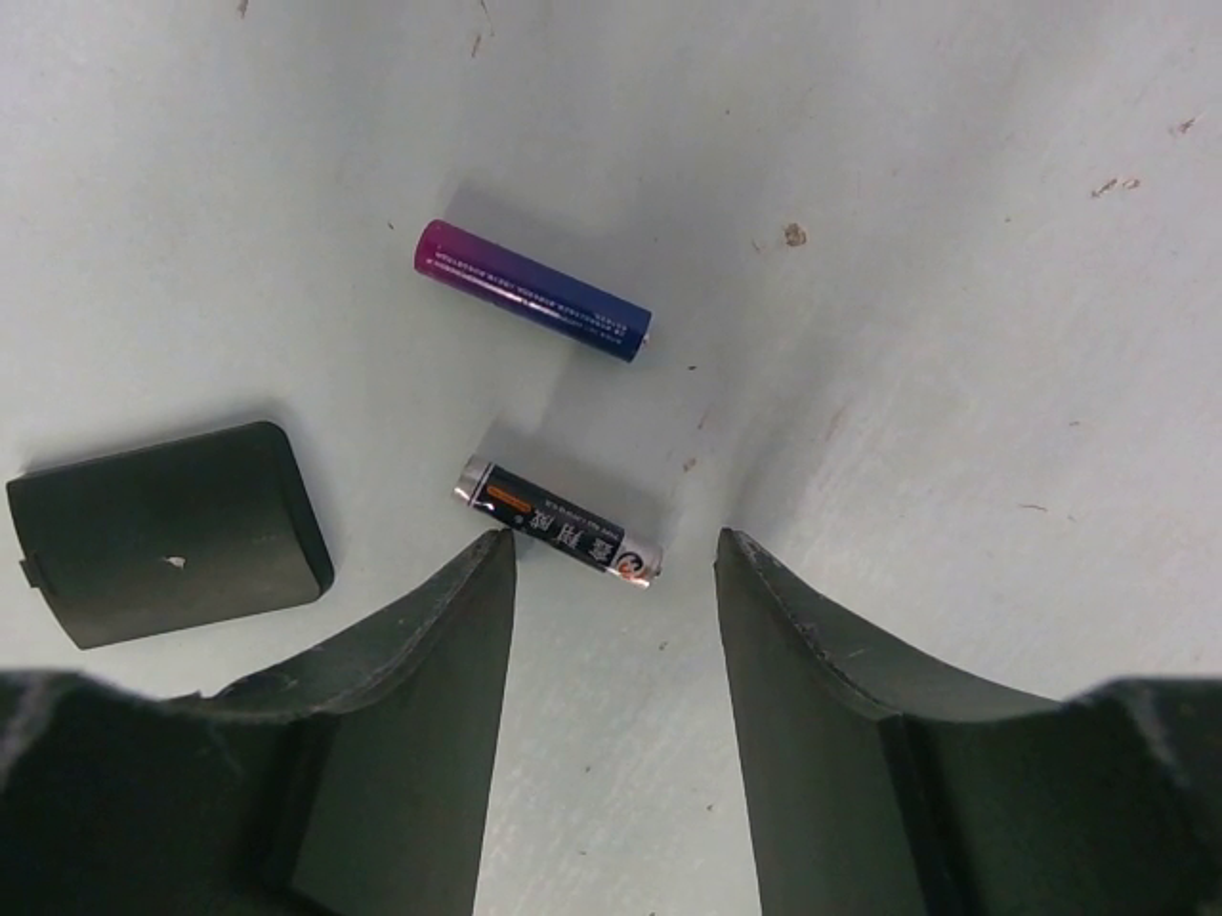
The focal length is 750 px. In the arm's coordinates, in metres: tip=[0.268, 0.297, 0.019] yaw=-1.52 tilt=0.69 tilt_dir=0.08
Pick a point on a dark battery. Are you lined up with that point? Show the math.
Dark battery: at (493, 491)
Spot straight below the gripper: (613, 547)
Gap right in the image ≈ -0.022 m
Gap up in the image ≈ 0.012 m
Image right, in the arm's axes = (cos(yaw), sin(yaw)) = (cos(-1.52), sin(-1.52)) = (0.051, -0.999)
Image up, in the arm's axes = (-sin(yaw), cos(yaw)) = (0.999, 0.051)
Move = gap right × image right + gap up × image up = -0.022 × (0.051, -0.999) + 0.012 × (0.999, 0.051) = (0.011, 0.023) m
Target = tip + move = (0.268, 0.297) + (0.011, 0.023) = (0.279, 0.320) m
Distance to move = √(0.011² + 0.023²) = 0.025 m
Lined up (within 0.02 m)? 0.025 ≥ 0.02, so no
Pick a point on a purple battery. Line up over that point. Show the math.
Purple battery: at (461, 258)
Spot straight below the gripper: (613, 547)
Gap right in the image ≈ -0.025 m
Gap up in the image ≈ 0.055 m
Image right, in the arm's axes = (cos(yaw), sin(yaw)) = (cos(-1.52), sin(-1.52)) = (0.051, -0.999)
Image up, in the arm's axes = (-sin(yaw), cos(yaw)) = (0.999, 0.051)
Move = gap right × image right + gap up × image up = -0.025 × (0.051, -0.999) + 0.055 × (0.999, 0.051) = (0.054, 0.028) m
Target = tip + move = (0.268, 0.297) + (0.054, 0.028) = (0.322, 0.325) m
Distance to move = √(0.054² + 0.028²) = 0.061 m
Lined up already (within 0.02 m)? 0.061 ≥ 0.02, so no
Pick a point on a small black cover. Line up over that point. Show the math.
Small black cover: at (176, 535)
Spot straight below the gripper: (613, 547)
Gap right in the image ≈ -0.086 m
Gap up in the image ≈ 0.004 m
Image right, in the arm's axes = (cos(yaw), sin(yaw)) = (cos(-1.52), sin(-1.52)) = (0.051, -0.999)
Image up, in the arm's axes = (-sin(yaw), cos(yaw)) = (0.999, 0.051)
Move = gap right × image right + gap up × image up = -0.086 × (0.051, -0.999) + 0.004 × (0.999, 0.051) = (0.000, 0.086) m
Target = tip + move = (0.268, 0.297) + (0.000, 0.086) = (0.268, 0.383) m
Distance to move = √(0.000² + 0.086²) = 0.086 m
Lined up already (within 0.02 m)? 0.086 ≥ 0.02, so no
